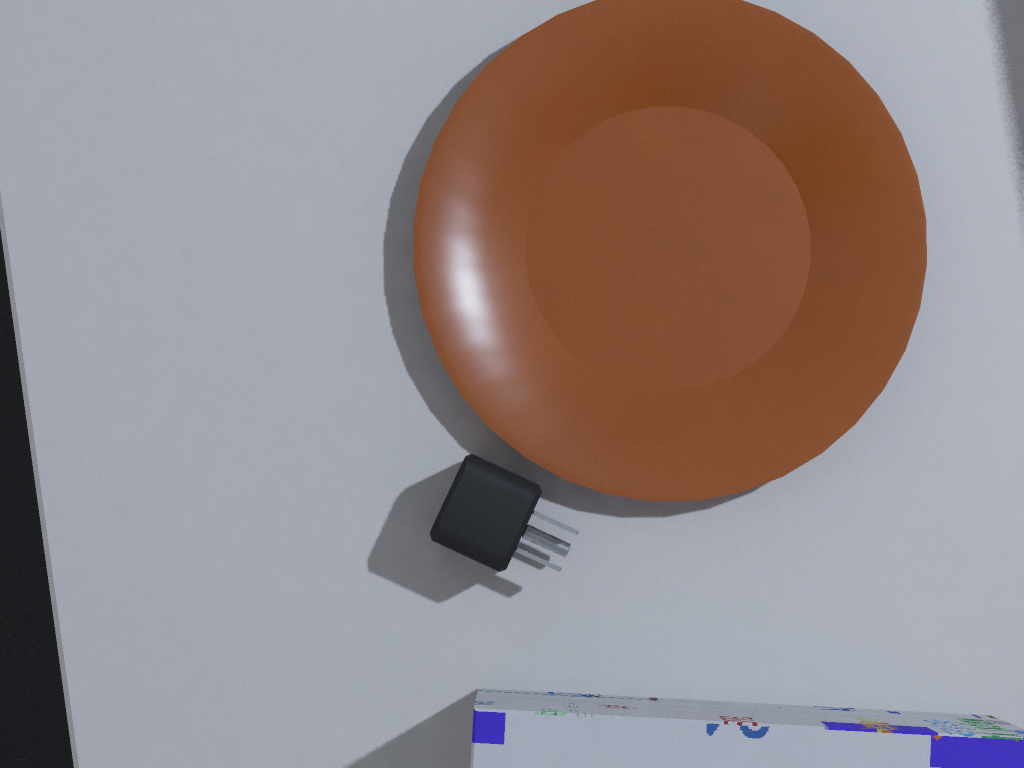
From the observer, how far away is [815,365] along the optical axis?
2.951ft

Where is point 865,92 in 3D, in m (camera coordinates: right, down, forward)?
(0.112, -0.093, 0.898)

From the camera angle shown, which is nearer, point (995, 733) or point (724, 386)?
point (995, 733)

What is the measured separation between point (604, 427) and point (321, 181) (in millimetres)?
122

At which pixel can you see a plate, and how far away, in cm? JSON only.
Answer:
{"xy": [670, 246], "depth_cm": 90.8}

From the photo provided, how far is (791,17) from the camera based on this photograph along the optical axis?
91.6 centimetres

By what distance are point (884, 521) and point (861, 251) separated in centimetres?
8.7

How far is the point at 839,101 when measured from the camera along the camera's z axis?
0.900 metres

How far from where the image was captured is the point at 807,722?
82.4 cm

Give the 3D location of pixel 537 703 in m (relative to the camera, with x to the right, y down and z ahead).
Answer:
(0.008, 0.096, 0.846)

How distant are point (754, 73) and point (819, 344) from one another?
8.9cm

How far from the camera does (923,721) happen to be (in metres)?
0.857

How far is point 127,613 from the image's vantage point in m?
0.907

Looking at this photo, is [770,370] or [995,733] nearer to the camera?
[995,733]

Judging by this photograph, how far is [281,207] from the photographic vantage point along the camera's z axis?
2.995 feet

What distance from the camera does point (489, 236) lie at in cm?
90.3

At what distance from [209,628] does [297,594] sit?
0.099 feet
